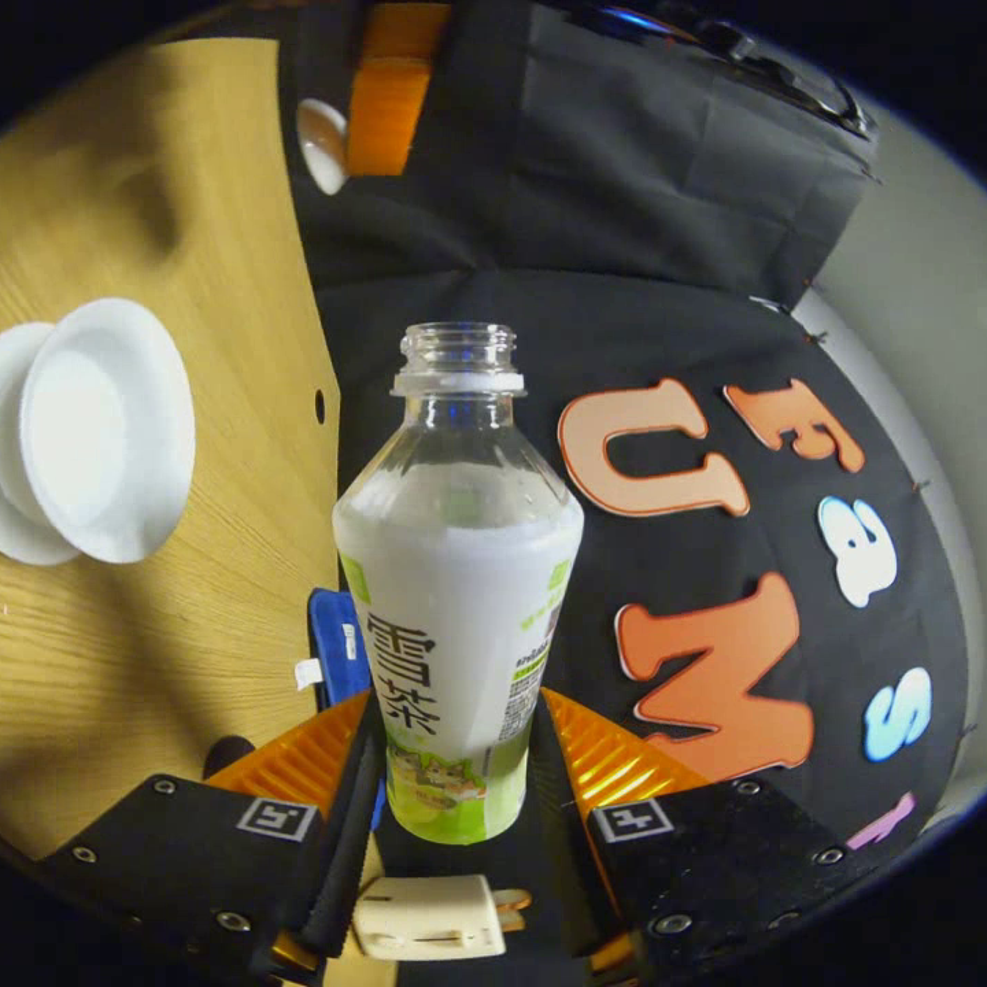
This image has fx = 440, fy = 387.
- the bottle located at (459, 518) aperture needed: 4.8 cm
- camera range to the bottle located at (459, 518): 8.2 cm
